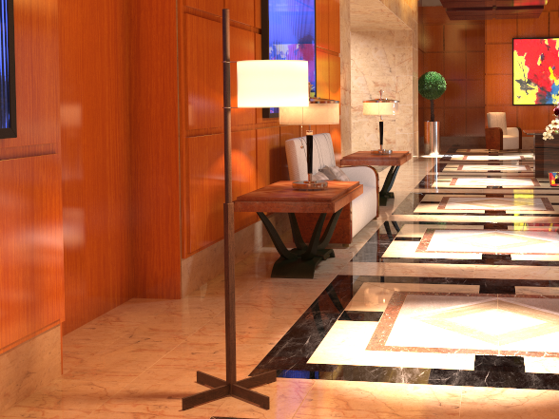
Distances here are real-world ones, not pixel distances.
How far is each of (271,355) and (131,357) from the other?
69 centimetres

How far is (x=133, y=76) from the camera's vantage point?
5464 millimetres

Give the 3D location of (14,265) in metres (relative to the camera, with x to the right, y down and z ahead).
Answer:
(-1.08, 0.22, 3.60)

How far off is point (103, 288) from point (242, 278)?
47.8 inches

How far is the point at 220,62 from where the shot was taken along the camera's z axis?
19.9 feet

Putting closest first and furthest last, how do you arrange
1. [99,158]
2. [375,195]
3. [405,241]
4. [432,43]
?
1. [99,158]
2. [405,241]
3. [375,195]
4. [432,43]

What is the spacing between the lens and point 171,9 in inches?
210

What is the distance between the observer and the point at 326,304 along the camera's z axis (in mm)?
5314

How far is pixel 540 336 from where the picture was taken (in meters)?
4.46

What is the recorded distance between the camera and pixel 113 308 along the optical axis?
538 centimetres

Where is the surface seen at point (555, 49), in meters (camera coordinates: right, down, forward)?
(7.01, -4.04, 20.68)

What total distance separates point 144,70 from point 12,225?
6.91ft

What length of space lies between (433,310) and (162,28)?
2.45 metres

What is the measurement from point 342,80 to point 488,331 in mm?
7014

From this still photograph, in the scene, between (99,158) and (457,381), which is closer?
(457,381)

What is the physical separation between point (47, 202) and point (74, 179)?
1.03 meters

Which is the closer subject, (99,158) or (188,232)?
(99,158)

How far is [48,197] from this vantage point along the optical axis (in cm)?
383

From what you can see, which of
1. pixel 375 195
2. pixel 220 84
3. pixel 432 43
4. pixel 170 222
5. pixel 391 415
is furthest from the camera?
pixel 432 43

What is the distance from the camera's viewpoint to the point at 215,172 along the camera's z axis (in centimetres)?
603

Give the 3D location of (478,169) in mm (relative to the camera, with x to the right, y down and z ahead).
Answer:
(3642, -722, 15177)

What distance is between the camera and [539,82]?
20.9m

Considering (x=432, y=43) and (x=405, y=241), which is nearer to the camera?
(x=405, y=241)
